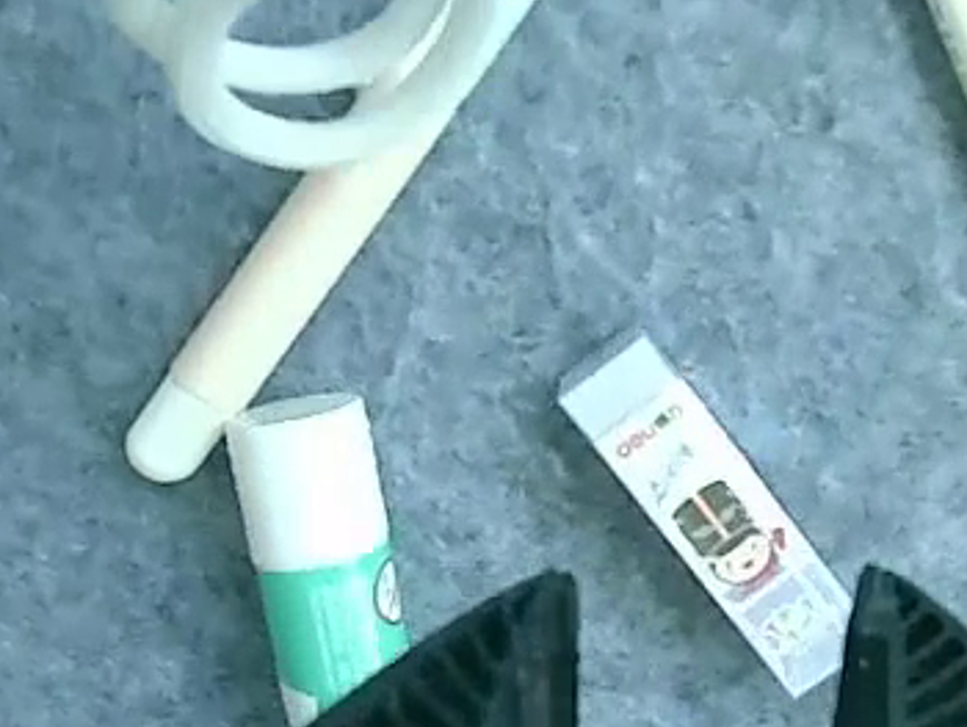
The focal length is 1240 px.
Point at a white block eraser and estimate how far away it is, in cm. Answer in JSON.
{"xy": [692, 496], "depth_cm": 18.3}
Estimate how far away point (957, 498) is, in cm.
20.2
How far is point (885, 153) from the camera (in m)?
0.191
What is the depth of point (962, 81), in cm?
18.6
